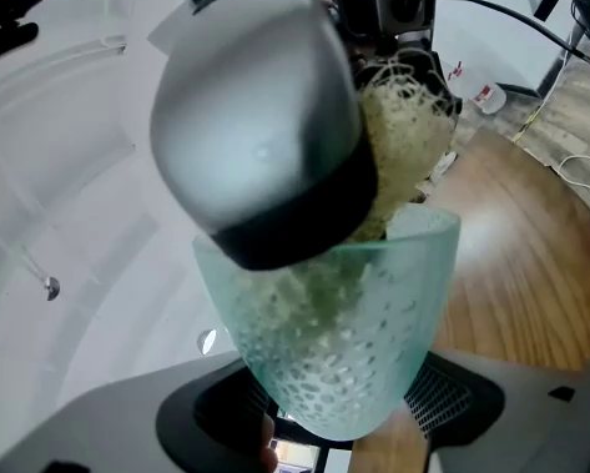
- Checking: how far is the surface at 474,190 from my camera right now? A rough figure will do.
- roughly 1 ft
- distance from camera to the surface at 162,247? A rough figure will do.
- roughly 11 ft
- Is the surface at 502,255 more in the foreground than the surface at 172,271?
- yep
- Say the depth of the surface at 162,278. A rough figure will do.
- roughly 11 ft
- Is the surface at 161,295 further back in the scene than the surface at 503,246?
- yep
